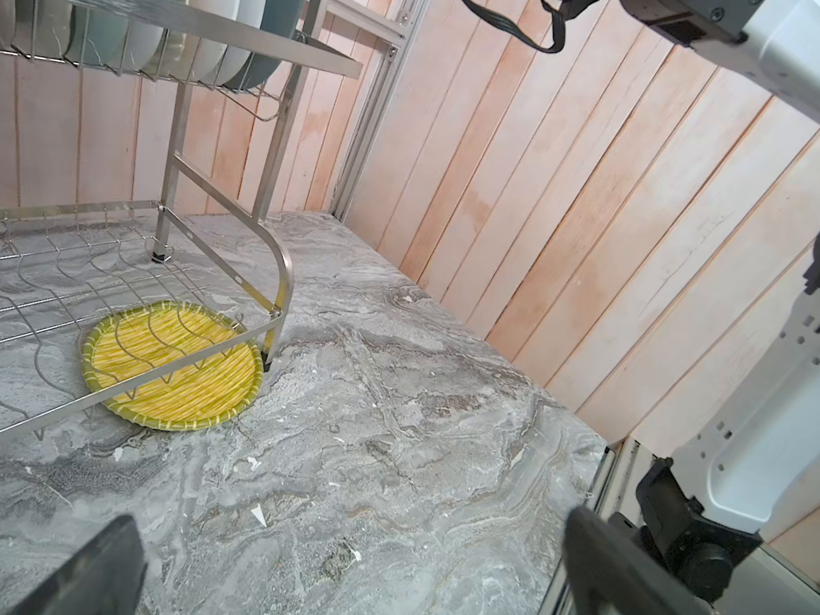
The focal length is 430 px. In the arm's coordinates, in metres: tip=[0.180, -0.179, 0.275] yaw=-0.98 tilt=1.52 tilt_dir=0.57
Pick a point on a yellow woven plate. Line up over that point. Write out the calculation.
Yellow woven plate: pixel (146, 336)
Going straight down, the gripper lands: below the picture
Offset right in the picture ≈ -0.144 m
Offset up in the picture ≈ 0.325 m
Picture right, in the arm's axes = (cos(yaw), sin(yaw)) = (cos(-0.98), sin(-0.98)) = (0.557, -0.830)
Picture up, in the arm's axes = (-sin(yaw), cos(yaw)) = (0.830, 0.557)
Move = offset right × picture right + offset up × picture up = -0.144 × (0.557, -0.830) + 0.325 × (0.830, 0.557) = (0.190, 0.301) m
Goal = tip + move = (0.180, -0.179) + (0.190, 0.301) = (0.370, 0.122) m
Length of the move = √(0.190² + 0.301²) = 0.356 m
Lined up before the move (within 0.02 m)? 0.356 ≥ 0.02, so no
